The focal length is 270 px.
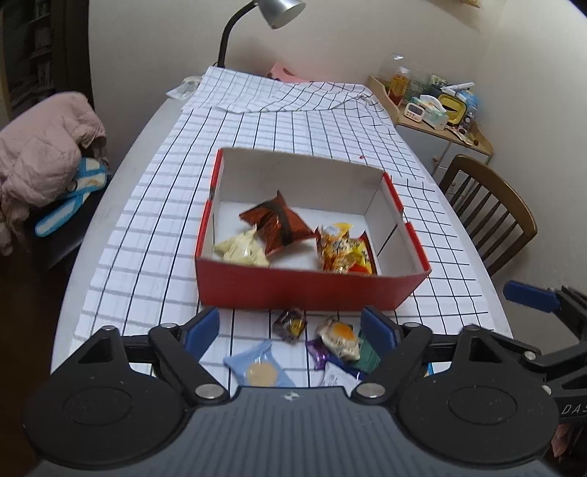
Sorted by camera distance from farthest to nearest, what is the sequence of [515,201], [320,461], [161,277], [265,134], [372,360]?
[515,201], [265,134], [161,277], [372,360], [320,461]

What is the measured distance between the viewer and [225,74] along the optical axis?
0.807m

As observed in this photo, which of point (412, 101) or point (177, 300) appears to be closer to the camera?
point (177, 300)

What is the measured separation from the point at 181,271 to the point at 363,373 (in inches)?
10.86

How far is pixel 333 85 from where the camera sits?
0.923 meters

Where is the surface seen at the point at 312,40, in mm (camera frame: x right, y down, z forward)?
(88, -827, 889)

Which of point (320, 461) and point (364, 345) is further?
point (364, 345)

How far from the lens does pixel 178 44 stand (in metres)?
0.816

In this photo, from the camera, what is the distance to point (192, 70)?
918 mm

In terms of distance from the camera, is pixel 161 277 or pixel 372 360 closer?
pixel 372 360

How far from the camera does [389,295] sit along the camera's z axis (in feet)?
1.103

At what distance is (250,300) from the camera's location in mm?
326

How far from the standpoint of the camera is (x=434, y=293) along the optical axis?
427 millimetres

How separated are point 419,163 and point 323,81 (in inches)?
23.72

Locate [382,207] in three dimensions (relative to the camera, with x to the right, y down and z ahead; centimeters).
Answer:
(15.5, -6.3, 44.2)

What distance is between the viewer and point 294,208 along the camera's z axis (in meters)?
0.487

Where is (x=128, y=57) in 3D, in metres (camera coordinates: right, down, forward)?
(-0.675, -0.783, 0.800)

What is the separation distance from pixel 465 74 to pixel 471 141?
0.388 meters

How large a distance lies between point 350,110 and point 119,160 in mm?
1144

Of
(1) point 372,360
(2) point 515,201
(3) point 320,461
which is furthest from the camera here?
(2) point 515,201

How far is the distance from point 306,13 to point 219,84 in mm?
475

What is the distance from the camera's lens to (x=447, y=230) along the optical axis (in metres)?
0.548

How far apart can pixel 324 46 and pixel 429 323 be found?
1.080 m
